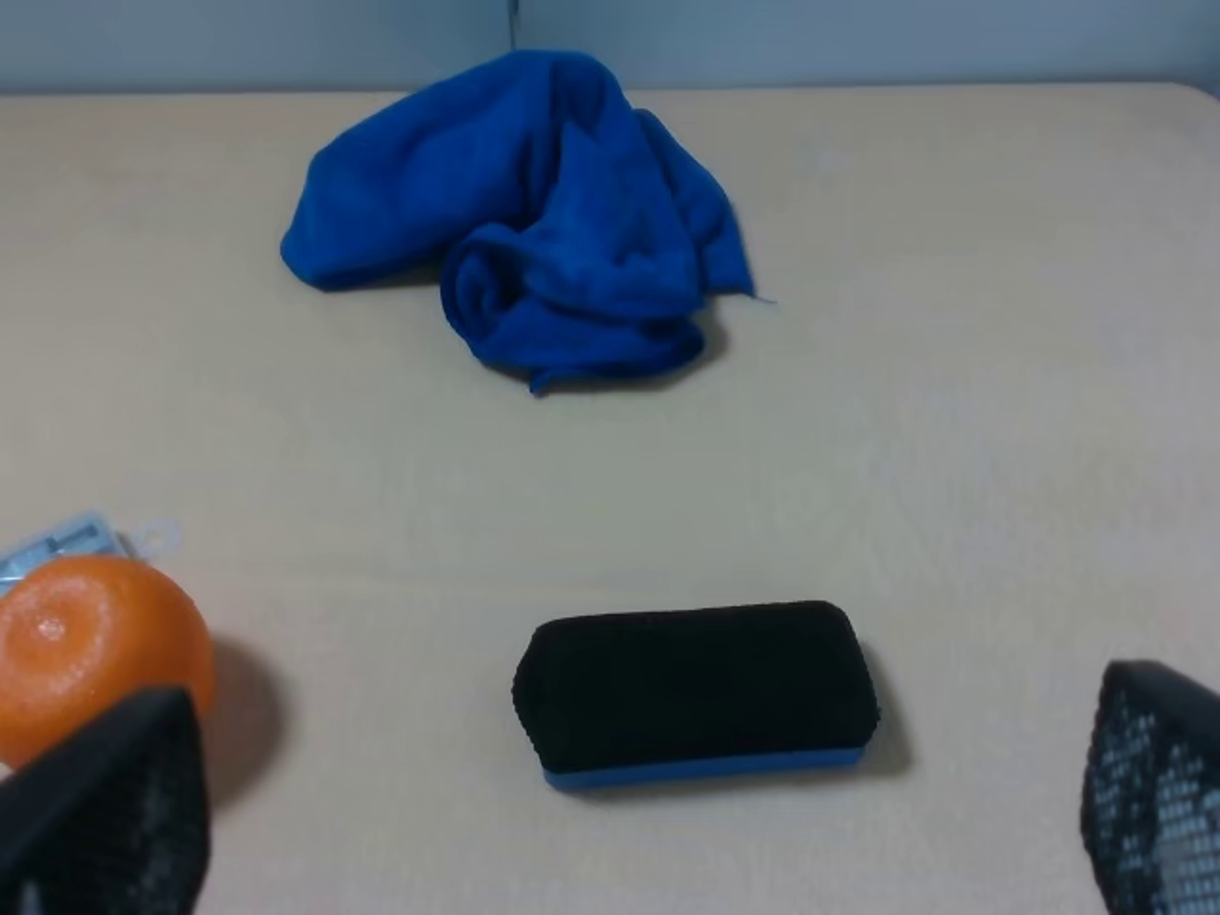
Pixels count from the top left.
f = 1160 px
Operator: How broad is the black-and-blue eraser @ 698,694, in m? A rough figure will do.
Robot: 0.06 m.
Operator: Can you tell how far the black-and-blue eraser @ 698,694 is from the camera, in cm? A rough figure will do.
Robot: 39 cm.
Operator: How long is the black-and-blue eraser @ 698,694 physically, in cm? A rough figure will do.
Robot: 12 cm.
